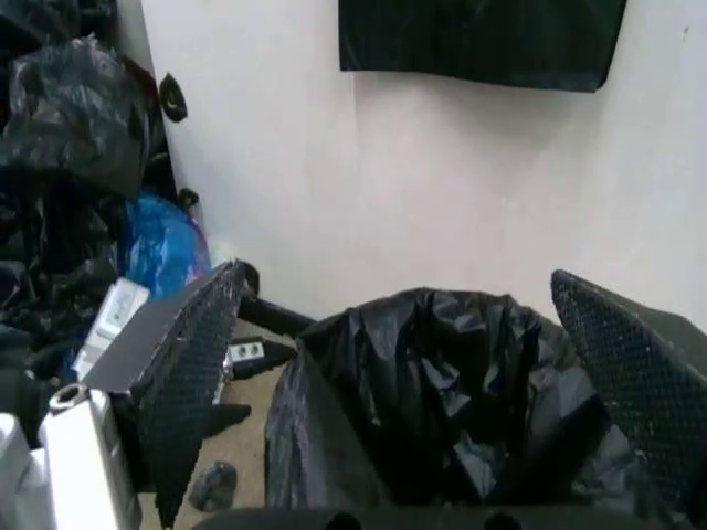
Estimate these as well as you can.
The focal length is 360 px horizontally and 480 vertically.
What depth does the camera see the surface at column 647, row 205 at, in inches? 15.5 in.
I'm trying to figure out if the surface at column 361, row 413 or the surface at column 220, row 466 is closer to the camera. Which? The surface at column 361, row 413.
Depth estimate for the surface at column 348, row 85, please. I need it in inches. 20.1 in.
Give an estimate of the distance between the surface at column 647, row 205 and the surface at column 361, row 413. I need it in inches. 14.4 in.
Say the depth of the surface at column 293, row 72. I need it in inches. 21.4 in.
